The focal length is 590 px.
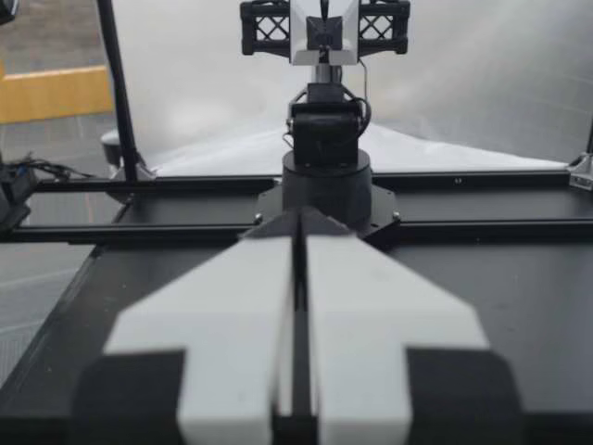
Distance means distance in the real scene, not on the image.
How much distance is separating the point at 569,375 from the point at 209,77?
0.721m

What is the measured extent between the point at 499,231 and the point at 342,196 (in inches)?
10.08

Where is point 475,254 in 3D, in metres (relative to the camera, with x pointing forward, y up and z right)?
(0.769, -0.030, 0.237)

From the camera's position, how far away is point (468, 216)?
0.856m

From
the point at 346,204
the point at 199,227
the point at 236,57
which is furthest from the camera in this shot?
the point at 236,57

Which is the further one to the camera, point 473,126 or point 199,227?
point 473,126

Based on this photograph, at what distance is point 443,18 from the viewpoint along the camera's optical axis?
99.5 cm

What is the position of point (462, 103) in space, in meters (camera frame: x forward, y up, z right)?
(1.055, 0.229, 0.302)

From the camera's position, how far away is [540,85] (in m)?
0.995

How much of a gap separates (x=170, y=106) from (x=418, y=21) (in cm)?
44.9

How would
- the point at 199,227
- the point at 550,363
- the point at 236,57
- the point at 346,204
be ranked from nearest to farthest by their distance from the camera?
the point at 550,363 → the point at 346,204 → the point at 199,227 → the point at 236,57

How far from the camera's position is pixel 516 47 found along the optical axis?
0.983 m

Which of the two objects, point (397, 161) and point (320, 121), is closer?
point (320, 121)

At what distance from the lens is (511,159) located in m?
1.031

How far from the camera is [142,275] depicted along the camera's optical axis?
2.470ft

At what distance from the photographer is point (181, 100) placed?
39.81 inches

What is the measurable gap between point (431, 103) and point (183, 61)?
0.446 m

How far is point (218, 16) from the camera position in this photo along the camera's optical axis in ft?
3.159

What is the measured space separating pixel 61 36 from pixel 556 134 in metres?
1.914

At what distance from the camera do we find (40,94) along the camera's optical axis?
83.95 inches

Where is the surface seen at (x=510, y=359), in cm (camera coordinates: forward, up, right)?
(58.7, -12.7, 21.6)

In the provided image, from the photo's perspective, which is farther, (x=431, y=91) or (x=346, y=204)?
(x=431, y=91)

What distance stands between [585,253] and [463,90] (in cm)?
40.5
